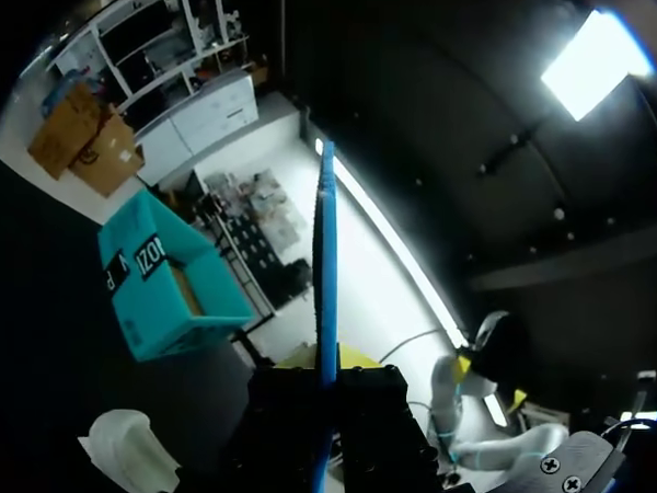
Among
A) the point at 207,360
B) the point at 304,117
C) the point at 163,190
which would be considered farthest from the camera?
the point at 304,117

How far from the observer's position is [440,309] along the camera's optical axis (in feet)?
9.148

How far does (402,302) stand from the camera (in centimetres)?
312.1

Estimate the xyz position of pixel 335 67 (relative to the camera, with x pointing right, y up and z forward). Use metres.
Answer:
(0.096, 2.740, 2.752)

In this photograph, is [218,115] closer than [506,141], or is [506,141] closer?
[506,141]

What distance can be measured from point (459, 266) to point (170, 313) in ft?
11.551

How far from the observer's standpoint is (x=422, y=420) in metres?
2.591

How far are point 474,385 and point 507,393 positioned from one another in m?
4.002

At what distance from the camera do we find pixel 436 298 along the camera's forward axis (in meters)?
2.759

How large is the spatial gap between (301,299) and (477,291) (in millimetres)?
2464

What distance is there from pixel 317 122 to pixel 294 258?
2.228 metres

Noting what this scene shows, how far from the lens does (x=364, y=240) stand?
3328 millimetres

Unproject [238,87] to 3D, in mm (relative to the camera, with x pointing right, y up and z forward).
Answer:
(-1106, 1971, 2189)

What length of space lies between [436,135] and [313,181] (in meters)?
1.977

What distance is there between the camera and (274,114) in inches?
122.95

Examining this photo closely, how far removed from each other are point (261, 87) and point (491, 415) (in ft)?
23.814

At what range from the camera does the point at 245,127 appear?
9.805 feet

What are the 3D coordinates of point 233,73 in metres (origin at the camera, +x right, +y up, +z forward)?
(-1.190, 2.189, 2.132)

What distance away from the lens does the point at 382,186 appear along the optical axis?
10.799 feet

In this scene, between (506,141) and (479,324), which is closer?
(506,141)

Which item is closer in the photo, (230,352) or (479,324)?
(230,352)

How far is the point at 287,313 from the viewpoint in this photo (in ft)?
9.577

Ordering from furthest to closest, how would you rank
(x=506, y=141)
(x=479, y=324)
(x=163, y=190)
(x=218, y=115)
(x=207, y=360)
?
1. (x=479, y=324)
2. (x=163, y=190)
3. (x=218, y=115)
4. (x=506, y=141)
5. (x=207, y=360)
